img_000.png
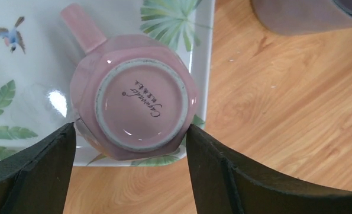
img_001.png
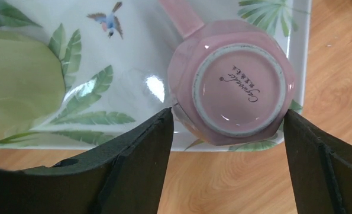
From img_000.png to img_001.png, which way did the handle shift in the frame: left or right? right
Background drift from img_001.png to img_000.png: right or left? left
